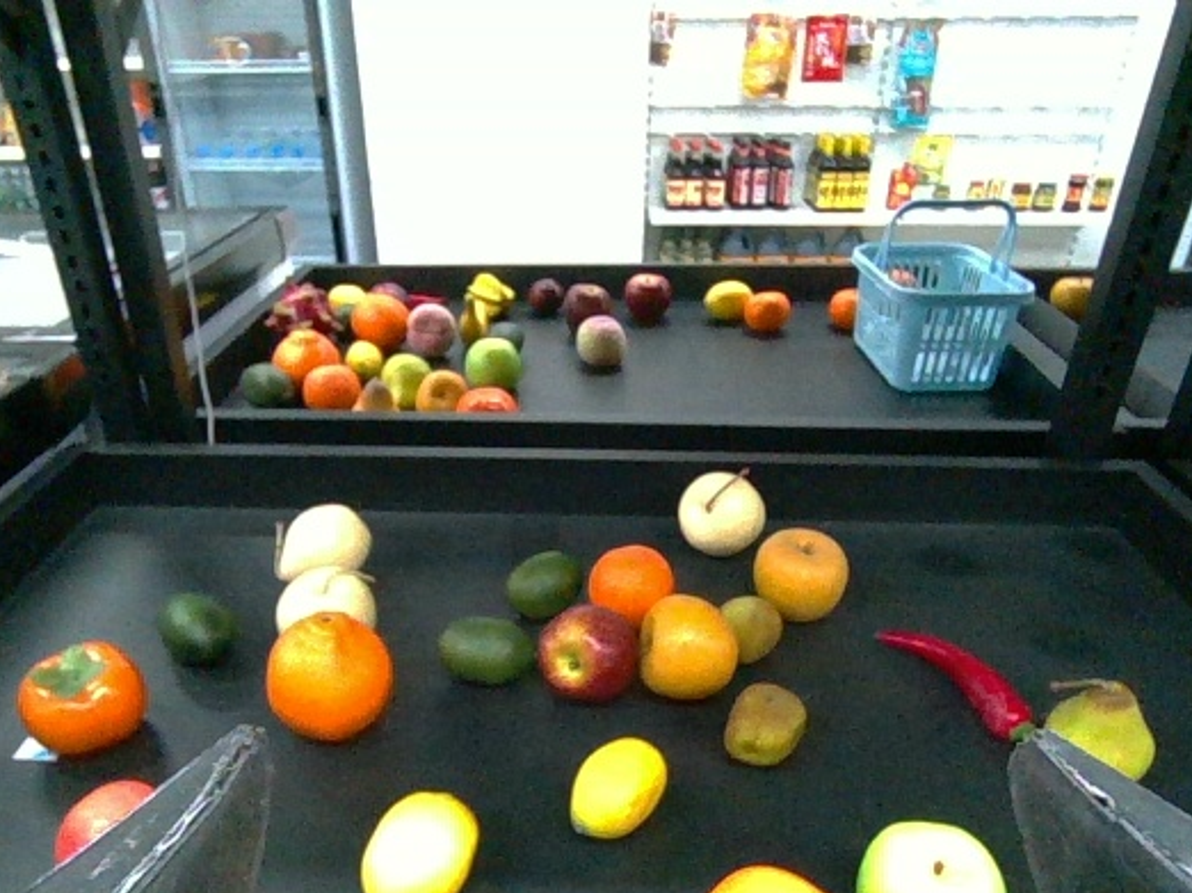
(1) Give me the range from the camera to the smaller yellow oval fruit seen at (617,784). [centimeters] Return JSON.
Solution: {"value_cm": 62.5}
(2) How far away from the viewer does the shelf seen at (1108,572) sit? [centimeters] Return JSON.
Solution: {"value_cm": 93.5}
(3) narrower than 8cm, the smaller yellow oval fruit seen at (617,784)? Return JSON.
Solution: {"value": true}
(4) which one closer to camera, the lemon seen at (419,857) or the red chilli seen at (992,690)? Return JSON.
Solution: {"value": "lemon"}
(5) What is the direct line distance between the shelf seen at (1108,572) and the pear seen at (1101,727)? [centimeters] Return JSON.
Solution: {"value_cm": 35.9}
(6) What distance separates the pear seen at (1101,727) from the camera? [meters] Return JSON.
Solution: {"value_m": 0.644}
